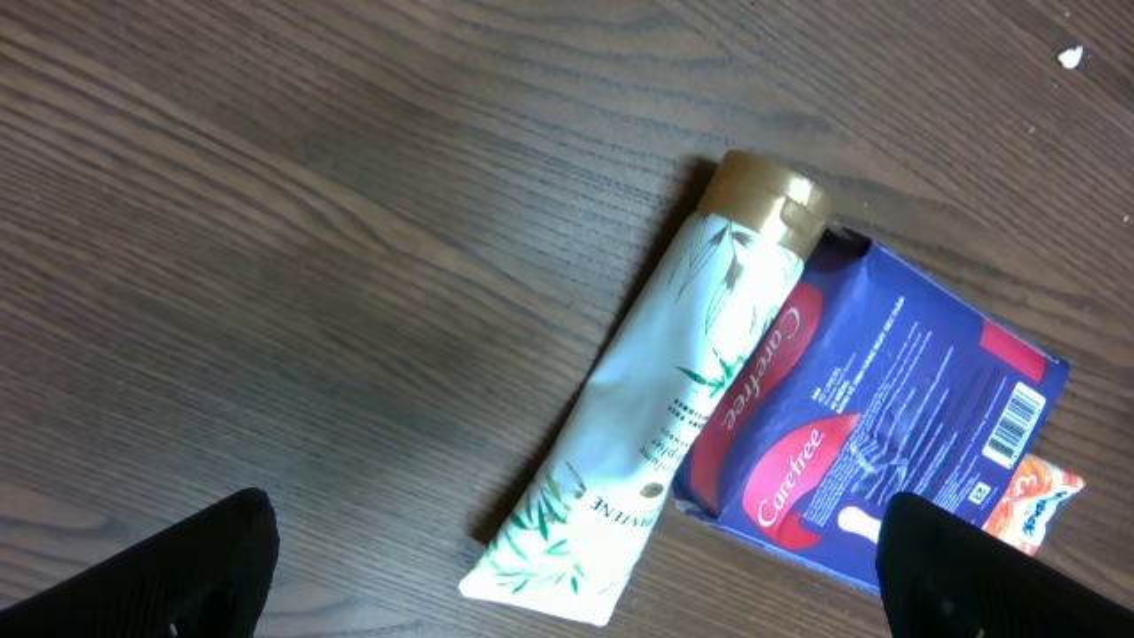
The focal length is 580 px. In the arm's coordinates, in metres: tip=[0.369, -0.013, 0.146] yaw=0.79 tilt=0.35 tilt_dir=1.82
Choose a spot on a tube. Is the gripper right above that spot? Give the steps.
Tube: at (553, 567)
Spot straight below the gripper: (499, 344)
Offset right in the image ~ 0.019 m
Offset up in the image ~ -0.089 m
Image right, in the arm's axes = (cos(yaw), sin(yaw)) = (cos(0.79), sin(0.79)) = (0.704, 0.710)
Image up, in the arm's axes = (-sin(yaw), cos(yaw)) = (-0.710, 0.704)
Move = offset right * image right + offset up * image up = 0.019 * (0.704, 0.710) + (-0.089) * (-0.710, 0.704) = (0.077, -0.049) m
Goal = tip + move = (0.369, -0.013) + (0.077, -0.049) = (0.446, -0.062) m
Distance to move = sqrt(0.077**2 + (-0.049)**2) = 0.091 m
Lined up (within 0.02 m)? 0.091 >= 0.02, so no
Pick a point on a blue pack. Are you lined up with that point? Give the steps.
Blue pack: at (892, 396)
Spot straight below the gripper: (499, 344)
Offset right in the image ~ 0.142 m
Offset up in the image ~ -0.013 m
Image right, in the arm's axes = (cos(yaw), sin(yaw)) = (cos(0.79), sin(0.79)) = (0.704, 0.710)
Image up, in the arm's axes = (-sin(yaw), cos(yaw)) = (-0.710, 0.704)
Move = offset right * image right + offset up * image up = 0.142 * (0.704, 0.710) + (-0.013) * (-0.710, 0.704) = (0.109, 0.092) m
Goal = tip + move = (0.369, -0.013) + (0.109, 0.092) = (0.478, 0.079) m
Distance to move = sqrt(0.109**2 + 0.092**2) = 0.143 m
Lined up (within 0.02 m)? 0.143 >= 0.02, so no
